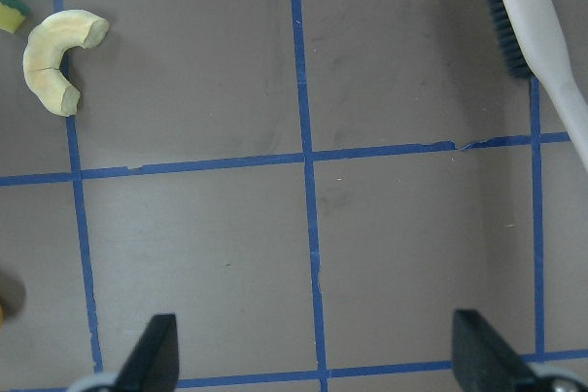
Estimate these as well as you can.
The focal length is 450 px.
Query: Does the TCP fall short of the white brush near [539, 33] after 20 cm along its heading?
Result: Yes
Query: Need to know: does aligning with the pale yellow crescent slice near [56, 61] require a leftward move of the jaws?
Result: Yes
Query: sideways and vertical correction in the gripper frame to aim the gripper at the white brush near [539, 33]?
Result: Move the gripper 22.5 cm to the right and 14.9 cm up.
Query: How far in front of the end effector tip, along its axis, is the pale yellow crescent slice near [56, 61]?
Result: 30.1 cm.
